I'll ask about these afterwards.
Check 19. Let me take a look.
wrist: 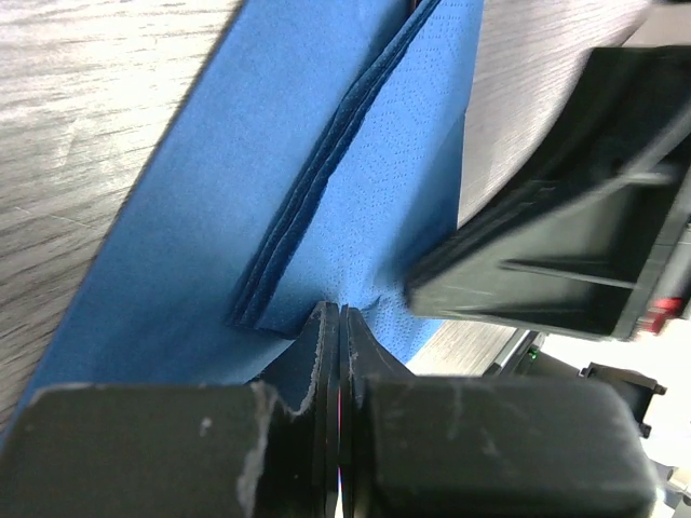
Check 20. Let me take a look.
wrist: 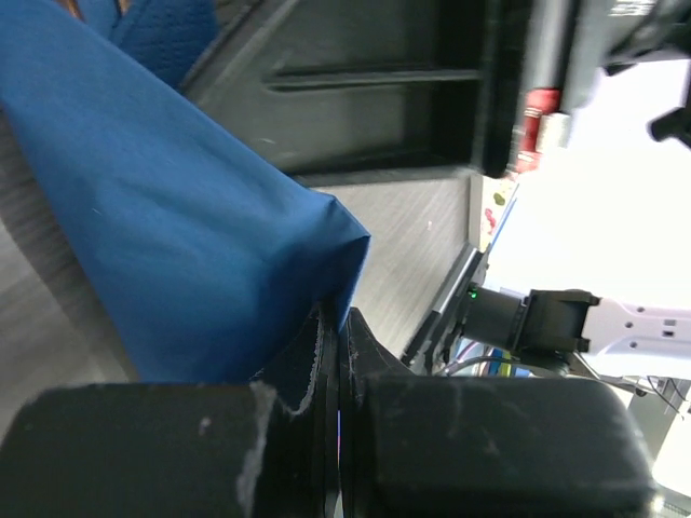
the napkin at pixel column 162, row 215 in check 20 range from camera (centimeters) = 8.9
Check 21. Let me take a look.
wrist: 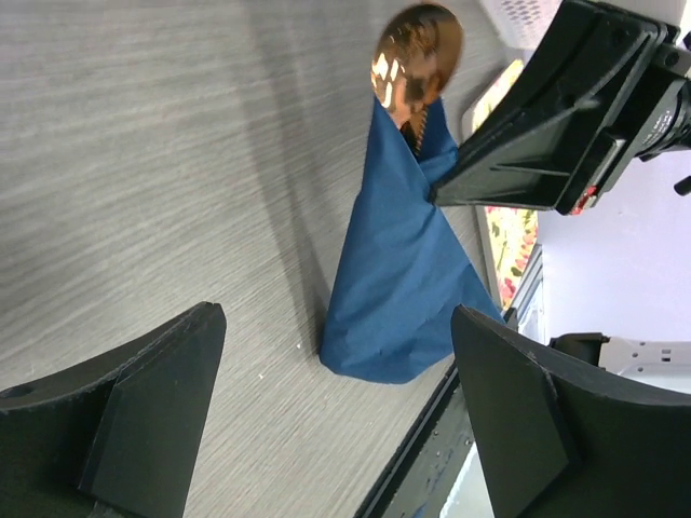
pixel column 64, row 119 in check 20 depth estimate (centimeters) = 7.5
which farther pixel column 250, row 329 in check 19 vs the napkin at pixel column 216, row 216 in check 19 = pixel column 250, row 329 in check 19
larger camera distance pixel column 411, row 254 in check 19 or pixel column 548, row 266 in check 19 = pixel column 411, row 254 in check 19
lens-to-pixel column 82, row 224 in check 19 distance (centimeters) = 8.0
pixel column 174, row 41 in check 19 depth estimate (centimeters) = 8.1
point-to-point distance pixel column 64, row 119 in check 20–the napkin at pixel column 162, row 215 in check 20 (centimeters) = 2.4
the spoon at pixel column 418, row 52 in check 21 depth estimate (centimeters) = 19.5
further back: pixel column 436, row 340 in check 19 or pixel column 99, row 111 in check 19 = pixel column 436, row 340 in check 19
